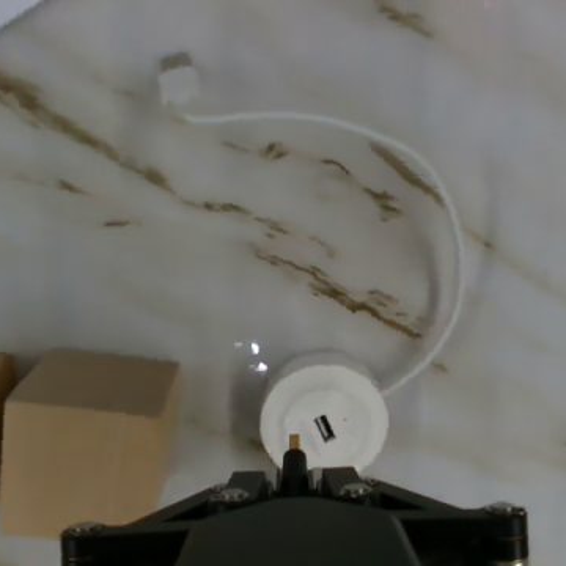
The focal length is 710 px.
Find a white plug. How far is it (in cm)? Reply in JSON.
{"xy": [324, 406], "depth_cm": 32.0}
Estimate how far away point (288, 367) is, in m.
0.331
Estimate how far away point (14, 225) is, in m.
0.308
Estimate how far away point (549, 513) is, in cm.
36.5
